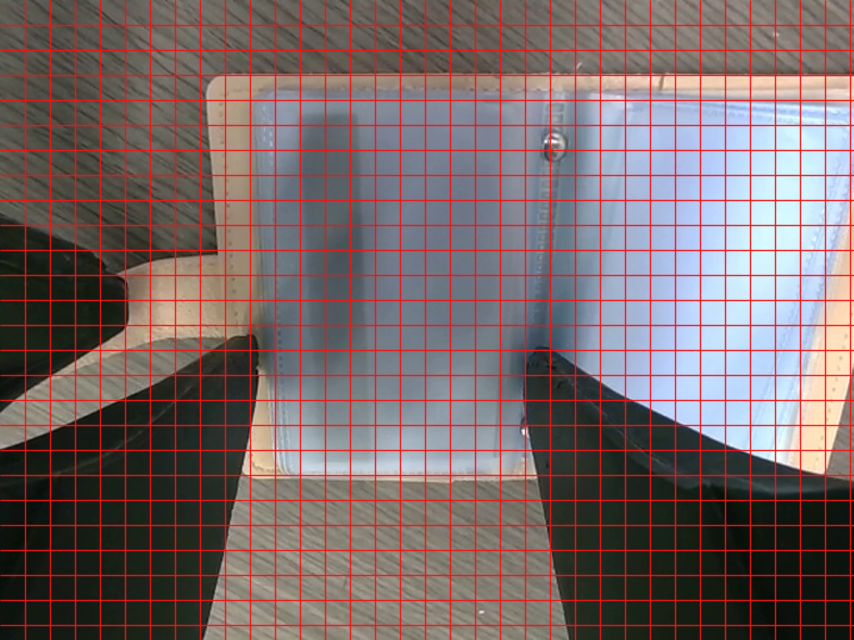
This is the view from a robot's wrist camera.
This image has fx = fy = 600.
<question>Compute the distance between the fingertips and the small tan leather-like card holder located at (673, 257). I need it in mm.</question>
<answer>72</answer>
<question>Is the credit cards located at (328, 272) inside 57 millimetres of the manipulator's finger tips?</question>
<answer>yes</answer>
